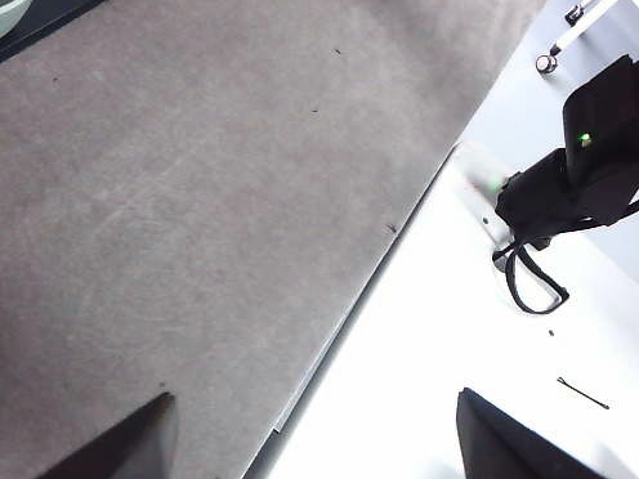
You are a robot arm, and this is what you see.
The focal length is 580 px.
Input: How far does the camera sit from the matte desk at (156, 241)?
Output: 33.6cm.
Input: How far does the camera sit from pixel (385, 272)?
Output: 41.4cm.
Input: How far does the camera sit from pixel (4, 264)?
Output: 29.1cm.
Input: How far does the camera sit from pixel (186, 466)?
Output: 29.2cm.
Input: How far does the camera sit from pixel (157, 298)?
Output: 32.2cm.
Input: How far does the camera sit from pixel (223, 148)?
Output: 38.9cm.
